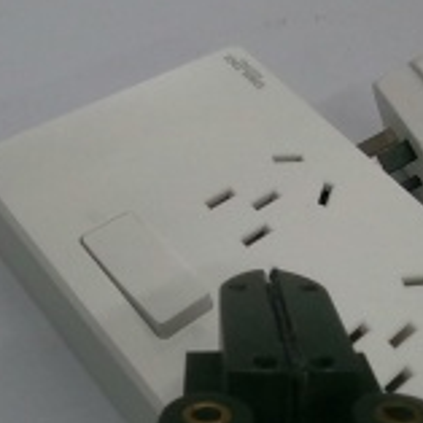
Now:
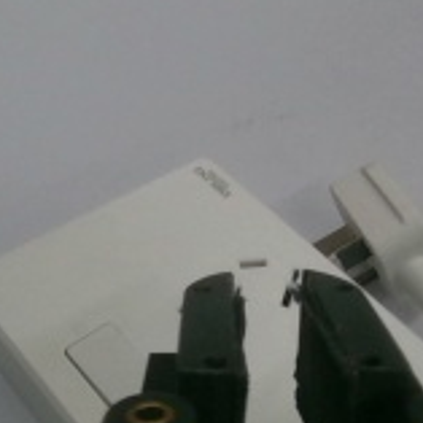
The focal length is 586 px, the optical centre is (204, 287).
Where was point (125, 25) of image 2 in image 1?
out of view
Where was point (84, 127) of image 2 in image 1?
[103, 17]
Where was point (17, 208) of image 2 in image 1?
[29, 98]
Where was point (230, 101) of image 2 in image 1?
out of view
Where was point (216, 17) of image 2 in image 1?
out of view
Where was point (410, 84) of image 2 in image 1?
out of view
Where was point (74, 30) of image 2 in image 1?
out of view
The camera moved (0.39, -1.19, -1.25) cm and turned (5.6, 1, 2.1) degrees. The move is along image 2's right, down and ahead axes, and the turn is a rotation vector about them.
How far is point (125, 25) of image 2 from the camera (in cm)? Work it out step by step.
In image 1: out of view, so can't triangulate
Depth ≈ 27.1 cm
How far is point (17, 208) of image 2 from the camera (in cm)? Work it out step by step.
In image 1: (29, 98)
Lens distortion: small
Without the rotation = (29, 98) rotated by (-5.6, -1, -2.1) degrees = (17, 165)
Parallax in y = 165 − 208 = -43 px
Pixels from centre = 165 − 287 = -122 px
Depth = (focal length × move down − pixels from centre × move ahead) ÷ parallax = (586 × (-1.19) − (-122) × (-1.25)) ÷ (-43) = (-697.34 − 152.5) ÷ (-43) = -849.84 ÷ (-43) = 19.8 cm
